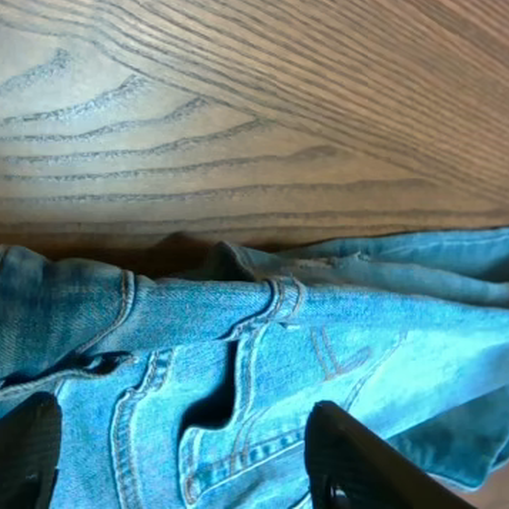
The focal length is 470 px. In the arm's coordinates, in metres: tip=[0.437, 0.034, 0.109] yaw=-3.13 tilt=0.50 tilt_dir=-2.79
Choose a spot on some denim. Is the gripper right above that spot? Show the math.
Denim: pixel (449, 344)
Where the gripper would land: (81, 288)
Offset right in the picture ≈ 0.249 m
Offset up in the picture ≈ -0.088 m
Picture right, in the arm's axes = (cos(yaw), sin(yaw)) = (cos(-3.13), sin(-3.13)) = (-1.000, -0.012)
Picture up, in the arm's axes = (-sin(yaw), cos(yaw)) = (0.012, -1.000)
Move = offset right × picture right + offset up × picture up = 0.249 × (-1.000, -0.012) + (-0.088) × (0.012, -1.000) = (-0.250, 0.085) m
Target = tip + move = (0.437, 0.034) + (-0.250, 0.085) = (0.187, 0.119) m
Length of the move = √((-0.250)² + 0.085²) = 0.264 m
Lined up (within 0.02 m)? 0.264 ≥ 0.02, so no
